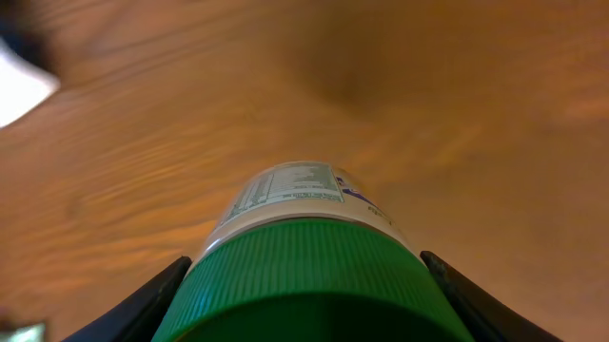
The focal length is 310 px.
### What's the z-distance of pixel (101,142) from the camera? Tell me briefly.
Looks like 339 mm.

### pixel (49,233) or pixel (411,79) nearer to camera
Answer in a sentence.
It's pixel (411,79).

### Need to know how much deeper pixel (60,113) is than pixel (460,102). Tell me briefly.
65 mm behind.

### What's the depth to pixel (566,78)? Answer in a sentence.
It's about 272 mm away.

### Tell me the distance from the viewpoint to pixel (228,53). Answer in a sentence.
It's roughly 322 mm from the lens.

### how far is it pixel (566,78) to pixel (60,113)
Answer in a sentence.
They're about 517 mm apart.

